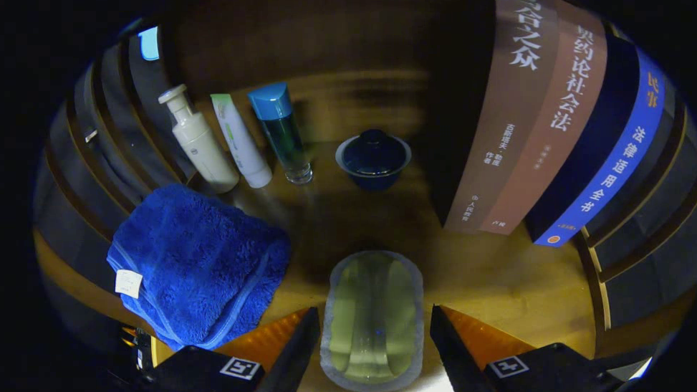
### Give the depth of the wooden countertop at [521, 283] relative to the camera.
15.6 cm

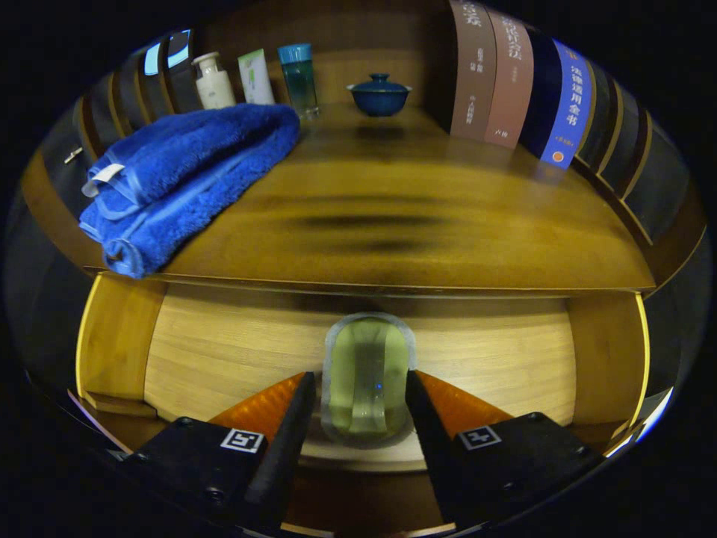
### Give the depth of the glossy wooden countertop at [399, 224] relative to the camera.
12.3 cm

